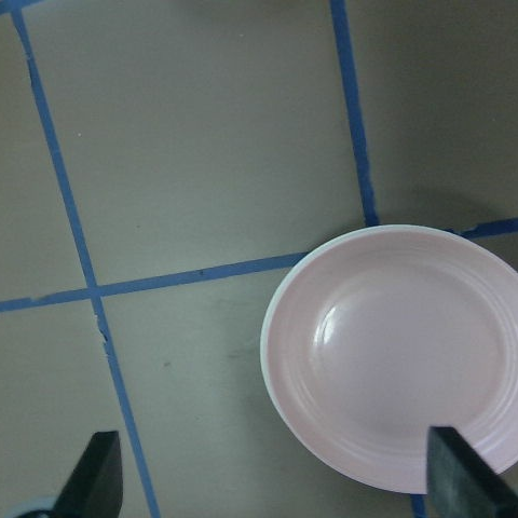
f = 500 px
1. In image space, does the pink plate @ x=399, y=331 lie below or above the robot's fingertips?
In the photo, the pink plate @ x=399, y=331 is above the robot's fingertips.
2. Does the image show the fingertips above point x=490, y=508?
Yes.
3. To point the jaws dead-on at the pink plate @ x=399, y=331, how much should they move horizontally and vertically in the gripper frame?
The alignment correction needed for the pink plate @ x=399, y=331 in the gripper frame is 114 millimeters to the right and 22 millimeters down.
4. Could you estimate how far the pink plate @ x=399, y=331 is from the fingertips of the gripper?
From the fingertips, the distance to the pink plate comes to 251 millimeters.
